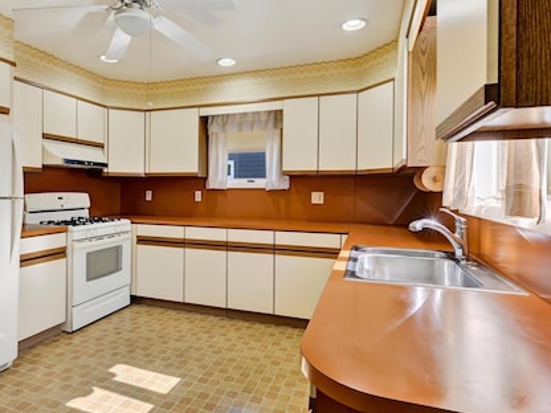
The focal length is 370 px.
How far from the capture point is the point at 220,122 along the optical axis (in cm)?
375

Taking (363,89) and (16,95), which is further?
(363,89)

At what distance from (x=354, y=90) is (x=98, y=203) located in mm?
2893

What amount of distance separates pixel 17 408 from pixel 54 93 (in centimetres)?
238

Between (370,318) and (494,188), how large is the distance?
748 mm

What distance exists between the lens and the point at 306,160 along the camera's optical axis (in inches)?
131

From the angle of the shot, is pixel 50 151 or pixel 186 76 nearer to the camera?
pixel 50 151

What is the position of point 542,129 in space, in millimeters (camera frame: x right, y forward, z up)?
(617, 932, 185)

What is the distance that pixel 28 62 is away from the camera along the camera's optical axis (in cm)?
269

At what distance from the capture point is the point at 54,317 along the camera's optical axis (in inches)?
105

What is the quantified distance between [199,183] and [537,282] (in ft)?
10.6

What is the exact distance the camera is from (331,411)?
0.74 metres

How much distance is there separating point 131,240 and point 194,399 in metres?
1.89

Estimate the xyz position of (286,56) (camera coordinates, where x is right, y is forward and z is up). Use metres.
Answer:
(0.08, 3.12, 1.30)

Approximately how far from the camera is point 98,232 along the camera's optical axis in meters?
3.02

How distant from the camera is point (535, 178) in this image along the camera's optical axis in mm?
1152

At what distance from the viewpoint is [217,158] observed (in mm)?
3815

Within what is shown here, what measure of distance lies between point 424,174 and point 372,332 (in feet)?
5.76

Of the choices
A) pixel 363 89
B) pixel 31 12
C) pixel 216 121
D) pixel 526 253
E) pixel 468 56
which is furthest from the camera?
pixel 216 121

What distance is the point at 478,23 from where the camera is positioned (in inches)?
23.8

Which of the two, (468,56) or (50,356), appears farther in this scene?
(50,356)

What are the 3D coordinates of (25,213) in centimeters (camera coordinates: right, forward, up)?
(-209, 284, -6)

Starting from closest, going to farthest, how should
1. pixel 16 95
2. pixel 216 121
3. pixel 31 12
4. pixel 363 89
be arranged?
pixel 31 12 → pixel 16 95 → pixel 363 89 → pixel 216 121
